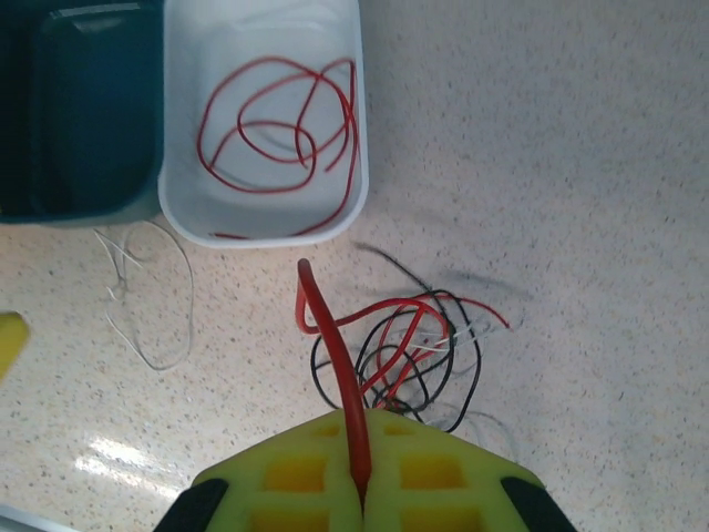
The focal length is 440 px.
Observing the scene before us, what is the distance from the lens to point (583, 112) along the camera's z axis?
41.6 centimetres

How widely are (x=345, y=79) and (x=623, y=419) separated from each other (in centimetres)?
39.6

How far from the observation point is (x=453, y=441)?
0.243 ft

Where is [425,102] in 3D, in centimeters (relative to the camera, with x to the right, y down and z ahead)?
(6.7, -16.1, 41.6)

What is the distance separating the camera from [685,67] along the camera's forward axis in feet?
1.390

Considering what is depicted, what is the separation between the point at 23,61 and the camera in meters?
0.402

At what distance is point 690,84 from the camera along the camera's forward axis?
16.58 inches

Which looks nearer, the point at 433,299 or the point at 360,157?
the point at 360,157

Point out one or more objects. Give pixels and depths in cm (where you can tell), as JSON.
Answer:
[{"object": "white cable", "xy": [167, 300]}, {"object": "white tray", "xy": [361, 167], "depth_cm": 33.7}, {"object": "table", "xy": [576, 167], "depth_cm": 40.7}, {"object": "teal tray", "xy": [79, 110], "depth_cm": 40.6}, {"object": "red cable", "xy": [332, 345]}]

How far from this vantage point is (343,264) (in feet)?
1.285

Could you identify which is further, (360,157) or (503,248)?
(503,248)

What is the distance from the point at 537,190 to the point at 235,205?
28.0cm

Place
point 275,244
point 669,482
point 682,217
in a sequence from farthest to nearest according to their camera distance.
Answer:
1. point 682,217
2. point 669,482
3. point 275,244

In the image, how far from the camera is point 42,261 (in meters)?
0.389

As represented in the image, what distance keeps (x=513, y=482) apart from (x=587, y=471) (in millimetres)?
380

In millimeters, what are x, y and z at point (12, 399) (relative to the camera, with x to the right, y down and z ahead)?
(-297, 112, 371)

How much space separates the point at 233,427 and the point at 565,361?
29.5 centimetres

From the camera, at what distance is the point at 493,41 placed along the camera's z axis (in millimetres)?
426
